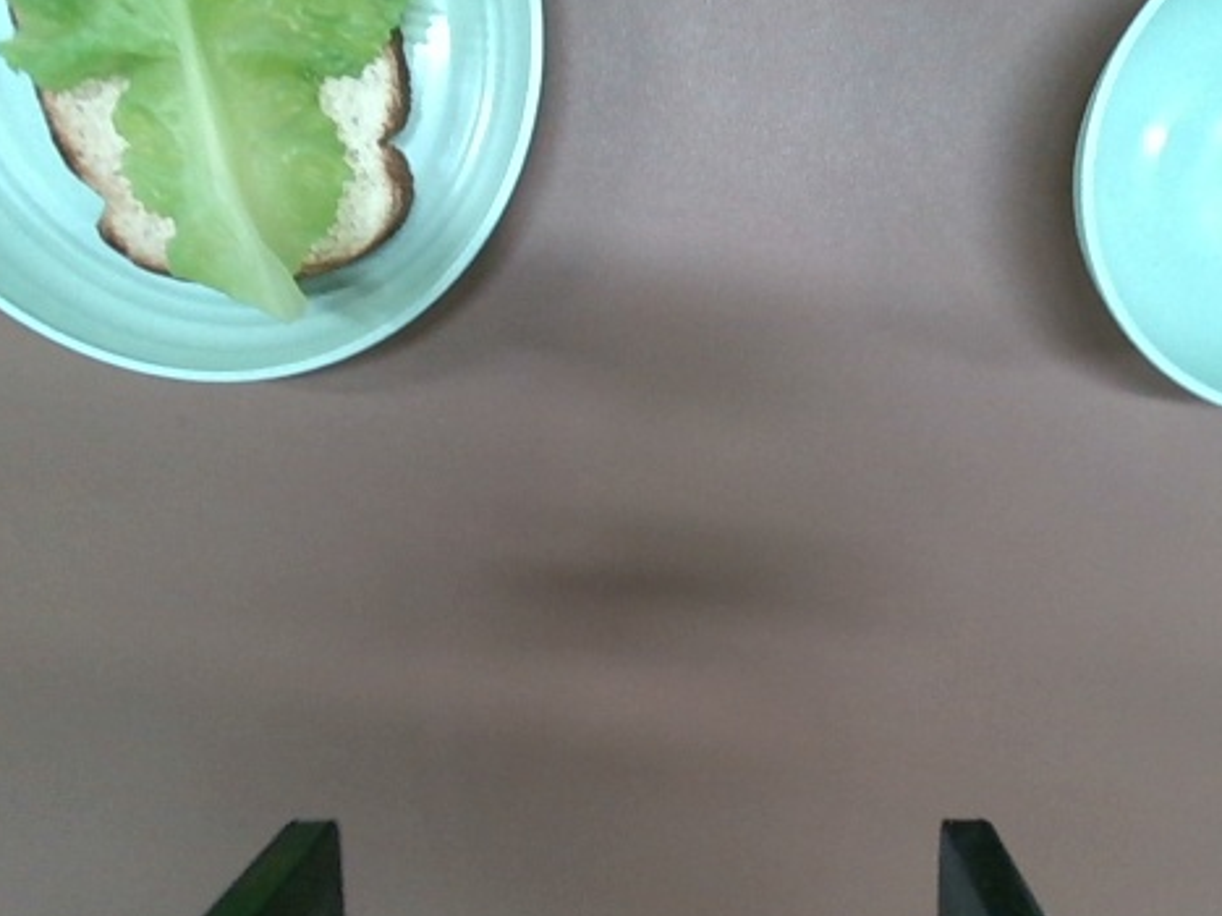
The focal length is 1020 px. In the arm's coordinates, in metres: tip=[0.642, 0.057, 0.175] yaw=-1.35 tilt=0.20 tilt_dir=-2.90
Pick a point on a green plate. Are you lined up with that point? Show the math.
Green plate: pixel (477, 134)
Going straight down, the gripper lands at: (672, 490)
Error right in the image ≈ -0.053 m
Error up in the image ≈ 0.113 m
Image right, in the arm's axes = (cos(yaw), sin(yaw)) = (cos(-1.35), sin(-1.35)) = (0.219, -0.976)
Image up, in the arm's axes = (-sin(yaw), cos(yaw)) = (0.976, 0.219)
Move = error right * image right + error up * image up = -0.053 * (0.219, -0.976) + 0.113 * (0.976, 0.219) = (0.099, 0.076) m
Target = tip + move = (0.642, 0.057) + (0.099, 0.076) = (0.741, 0.133) m
Distance to move = sqrt(0.099^2 + 0.076^2) = 0.125 m
Lined up (within 0.02 m)? 0.125 >= 0.02, so no
